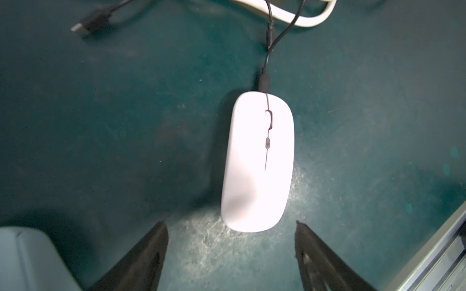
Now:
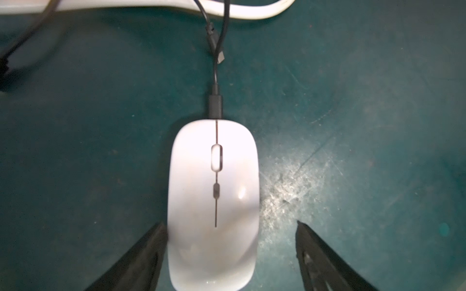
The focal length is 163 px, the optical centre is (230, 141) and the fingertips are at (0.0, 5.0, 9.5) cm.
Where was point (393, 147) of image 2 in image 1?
[380, 141]
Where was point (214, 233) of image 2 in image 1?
[264, 174]
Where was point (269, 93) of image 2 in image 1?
[300, 84]
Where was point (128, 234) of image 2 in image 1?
[185, 176]
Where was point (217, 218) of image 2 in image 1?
[267, 163]
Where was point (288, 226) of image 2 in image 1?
[304, 188]
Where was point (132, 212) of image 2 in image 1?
[191, 158]
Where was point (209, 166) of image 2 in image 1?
[262, 124]
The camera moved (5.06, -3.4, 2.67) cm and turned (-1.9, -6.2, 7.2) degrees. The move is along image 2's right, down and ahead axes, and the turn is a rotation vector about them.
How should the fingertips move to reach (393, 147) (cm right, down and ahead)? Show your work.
Match in image 1: (380, 141)
Lens distortion: small
With the camera's turn undone = (380, 141) rotated by (1.9, 6.2, -7.2) degrees = (415, 113)
Disparity in y = 113 - 147 = -34 px
Pixels from centre = 113 - 141 = -28 px
Depth = (focal length * move down - pixels from centre * move ahead) / disparity = (163 * (-3.4) - (-28) * 2.67) / (-34) = (-554.2 - (-74.76)) / (-34) = -479.44 / (-34) = 14.1 cm
Right of the camera = (x - centre x) * depth / focal length = (393 - 230) * 14.1 / 163 = 14.1 cm
Down from the camera = (y - centre y) * depth / focal length = (147 - 141) * 14.1 / 163 = 0.5 cm
From the fingertips = (right, down, depth) - fingertips = (14.1, 0.5, 14.1) - (0.0, 5.0, 9.5) = (14.1, -4.5, 4.6) cm
Between the fingers? no
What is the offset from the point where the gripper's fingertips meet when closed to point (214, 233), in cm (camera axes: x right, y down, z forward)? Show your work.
Match in image 1: (264, 174)
Lens distortion: small
With the camera's turn undone = (264, 174) rotated by (1.9, 6.2, -7.2) degrees = (286, 164)
Disparity in x = 286 - 214 = 72 px
Pixels from centre = 286 - 230 = 56 px
Depth = (focal length * move right - pixels from centre * move ahead) / disparity = (163 * 5.06 - 56 * 2.67) / 72 = (824.78 - 149.52) / 72 = 675.26 / 72 = 9.4 cm
Right of the camera: about -0.9 cm
Down from the camera: about 5.0 cm
From the fingertips = (right, down, depth) - fingertips = (-0.9, 5.0, 9.4) - (0.0, 5.0, 9.5) = (-0.9, 0.0, -0.1) cm
Between the fingers? yes
